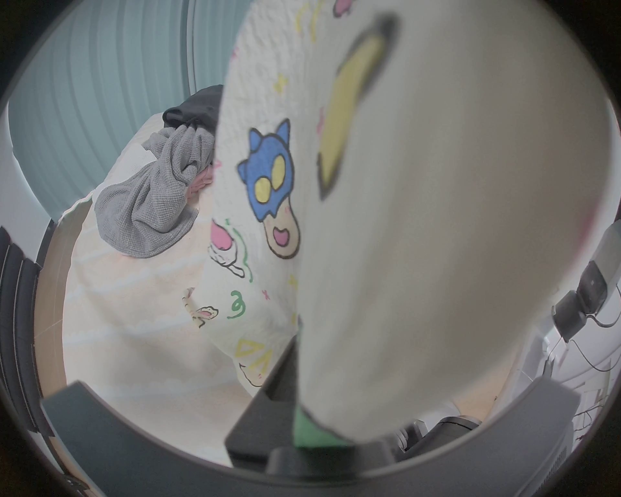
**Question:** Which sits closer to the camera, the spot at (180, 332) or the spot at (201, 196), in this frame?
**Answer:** The spot at (180, 332)

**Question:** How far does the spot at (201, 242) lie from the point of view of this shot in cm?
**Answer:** 21 cm

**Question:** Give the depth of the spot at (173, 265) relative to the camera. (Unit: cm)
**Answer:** 18 cm

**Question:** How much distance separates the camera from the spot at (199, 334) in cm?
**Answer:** 15 cm

